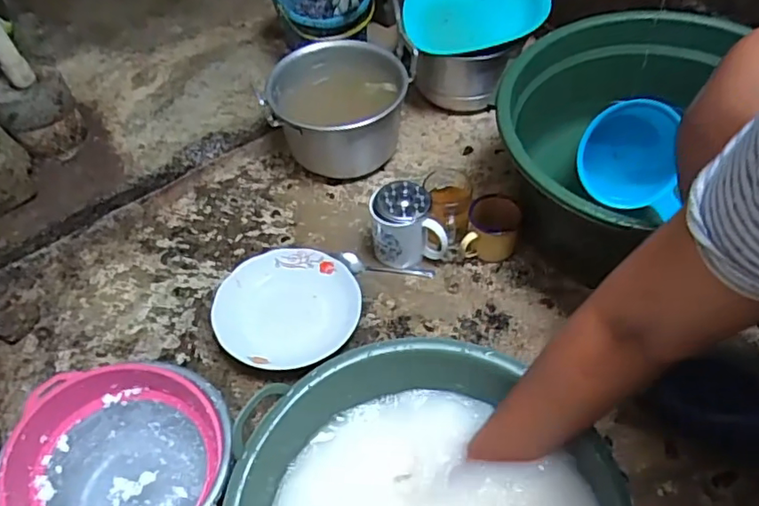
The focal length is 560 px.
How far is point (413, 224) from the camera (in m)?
0.77
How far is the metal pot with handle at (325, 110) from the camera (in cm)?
91.1
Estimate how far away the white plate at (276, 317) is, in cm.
77.6
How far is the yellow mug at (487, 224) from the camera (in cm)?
81.5
